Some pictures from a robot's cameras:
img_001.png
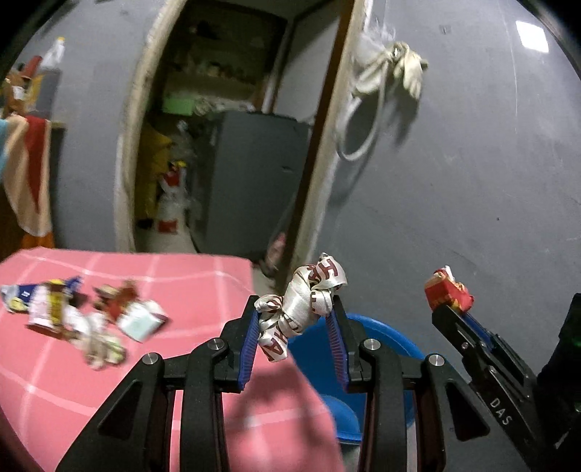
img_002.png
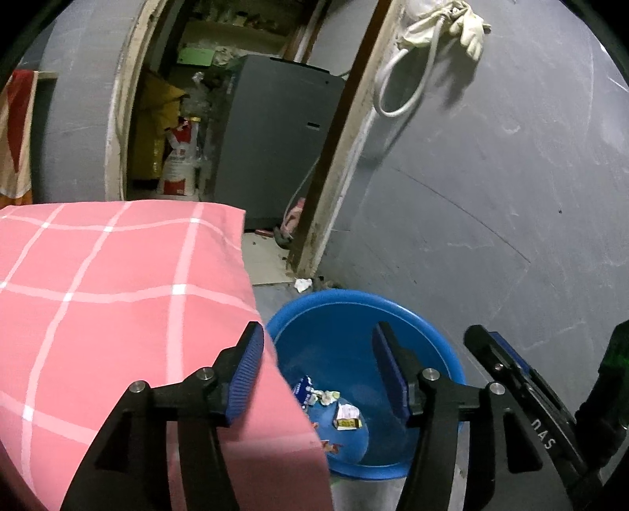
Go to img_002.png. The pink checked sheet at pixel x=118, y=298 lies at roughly thirteen centimetres from the camera.
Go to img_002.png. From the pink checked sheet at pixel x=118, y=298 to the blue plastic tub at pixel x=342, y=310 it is thirty centimetres.
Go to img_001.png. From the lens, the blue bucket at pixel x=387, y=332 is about thirty-nine centimetres away.
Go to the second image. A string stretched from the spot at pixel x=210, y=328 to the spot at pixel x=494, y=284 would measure sixty centimetres.
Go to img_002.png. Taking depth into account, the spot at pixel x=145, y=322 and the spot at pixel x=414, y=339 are thirty-five centimetres apart.
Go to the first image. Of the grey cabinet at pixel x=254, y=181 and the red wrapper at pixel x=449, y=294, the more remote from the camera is the grey cabinet.
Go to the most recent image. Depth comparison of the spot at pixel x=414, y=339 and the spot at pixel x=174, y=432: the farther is the spot at pixel x=414, y=339.
